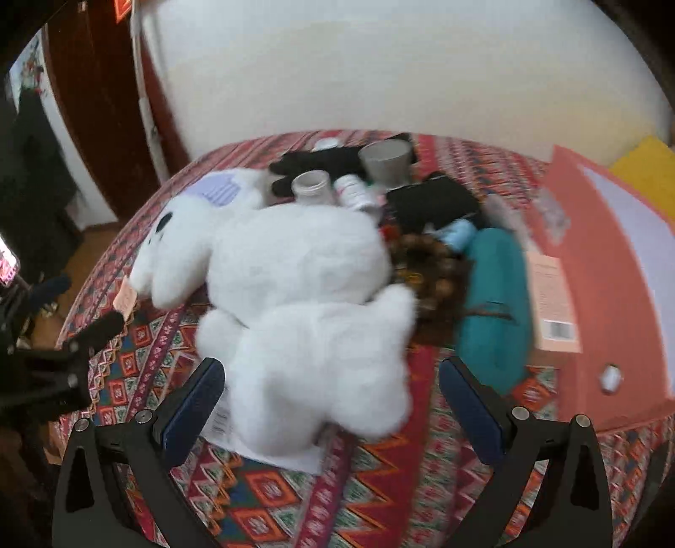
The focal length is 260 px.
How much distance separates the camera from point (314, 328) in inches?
6.32

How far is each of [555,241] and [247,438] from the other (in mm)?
376

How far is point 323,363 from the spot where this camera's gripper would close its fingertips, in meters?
0.029

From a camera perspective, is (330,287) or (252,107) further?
(252,107)

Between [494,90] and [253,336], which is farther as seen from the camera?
[494,90]

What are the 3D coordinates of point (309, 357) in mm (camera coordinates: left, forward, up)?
(15, 155, -43)

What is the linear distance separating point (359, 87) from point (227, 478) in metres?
0.766

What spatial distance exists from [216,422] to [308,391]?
0.117 metres

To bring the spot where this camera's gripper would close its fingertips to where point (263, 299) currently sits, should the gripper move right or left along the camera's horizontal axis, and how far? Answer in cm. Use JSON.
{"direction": "left", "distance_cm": 5.1}

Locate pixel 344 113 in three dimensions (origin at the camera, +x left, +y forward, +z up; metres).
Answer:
(-0.030, 0.582, 0.459)

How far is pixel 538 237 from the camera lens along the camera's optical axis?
0.277 metres

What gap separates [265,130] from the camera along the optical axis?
675 mm

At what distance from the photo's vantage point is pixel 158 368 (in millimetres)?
236

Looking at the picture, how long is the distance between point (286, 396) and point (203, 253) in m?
0.164

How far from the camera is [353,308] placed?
178 millimetres

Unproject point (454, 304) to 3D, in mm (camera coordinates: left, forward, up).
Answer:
(-105, 209, -15)

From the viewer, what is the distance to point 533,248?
0.238 metres

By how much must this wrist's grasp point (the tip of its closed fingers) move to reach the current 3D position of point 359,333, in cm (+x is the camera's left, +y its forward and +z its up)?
(-1.6, 3.7, 0.6)

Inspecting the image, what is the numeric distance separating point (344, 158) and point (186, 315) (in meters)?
0.287

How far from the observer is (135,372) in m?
0.235

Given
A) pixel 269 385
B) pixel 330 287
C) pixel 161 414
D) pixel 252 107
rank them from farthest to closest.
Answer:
pixel 252 107
pixel 330 287
pixel 269 385
pixel 161 414

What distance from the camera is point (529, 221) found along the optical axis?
302mm

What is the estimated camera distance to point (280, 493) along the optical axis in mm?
156

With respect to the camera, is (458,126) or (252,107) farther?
(252,107)

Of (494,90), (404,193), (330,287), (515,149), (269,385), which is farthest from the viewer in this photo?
(515,149)

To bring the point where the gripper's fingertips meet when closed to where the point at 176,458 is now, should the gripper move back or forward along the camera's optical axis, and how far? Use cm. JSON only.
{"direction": "back", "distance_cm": 7.1}

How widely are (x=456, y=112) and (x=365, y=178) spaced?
418 millimetres
